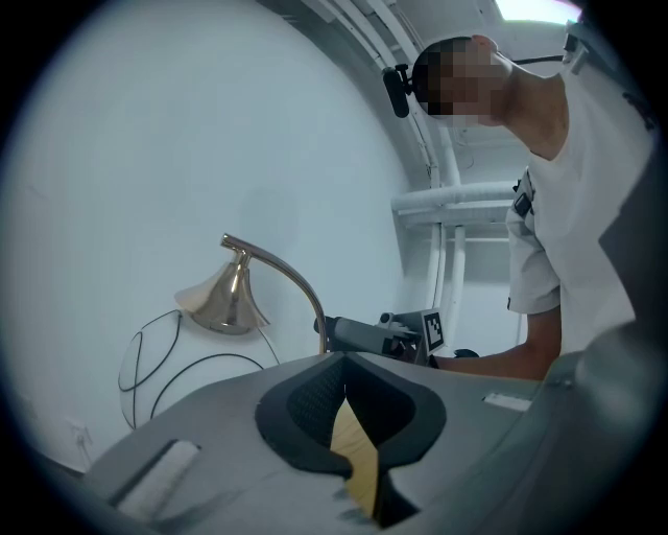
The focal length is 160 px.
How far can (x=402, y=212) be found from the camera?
1.38 metres

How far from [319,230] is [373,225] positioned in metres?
0.50

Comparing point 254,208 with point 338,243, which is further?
point 338,243

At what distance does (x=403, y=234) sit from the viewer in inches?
57.70

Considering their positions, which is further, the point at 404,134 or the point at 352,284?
the point at 404,134

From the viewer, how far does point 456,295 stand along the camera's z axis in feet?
3.37

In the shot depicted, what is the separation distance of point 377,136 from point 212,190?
1399mm

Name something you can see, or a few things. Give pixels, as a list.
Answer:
- brass shade (221, 302)

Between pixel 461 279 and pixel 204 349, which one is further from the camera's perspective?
pixel 461 279

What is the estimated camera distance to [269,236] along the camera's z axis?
0.53 metres

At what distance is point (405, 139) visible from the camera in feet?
4.83

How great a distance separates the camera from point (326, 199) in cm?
72.0

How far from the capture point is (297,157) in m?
0.59

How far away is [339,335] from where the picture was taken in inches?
7.40

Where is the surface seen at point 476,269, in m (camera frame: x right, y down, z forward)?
(1.269, 0.005, 1.151)

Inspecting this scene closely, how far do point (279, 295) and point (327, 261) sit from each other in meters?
0.28

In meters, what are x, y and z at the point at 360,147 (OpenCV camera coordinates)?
(0.169, -0.844, 0.935)

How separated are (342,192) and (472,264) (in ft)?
4.34
